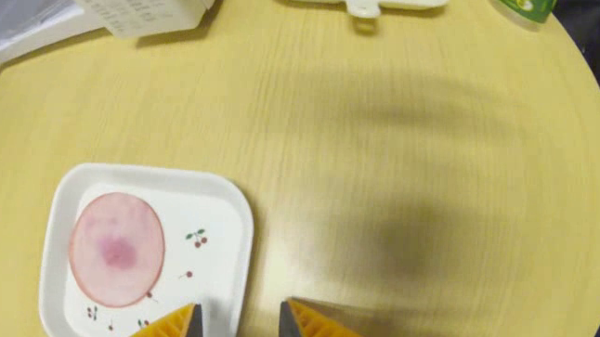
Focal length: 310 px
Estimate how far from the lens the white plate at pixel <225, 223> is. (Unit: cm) 16.2 cm.
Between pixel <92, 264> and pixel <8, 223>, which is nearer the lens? Pixel <92, 264>.
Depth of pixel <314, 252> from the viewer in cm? 15.7 cm.
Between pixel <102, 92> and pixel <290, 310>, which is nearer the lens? Pixel <290, 310>.
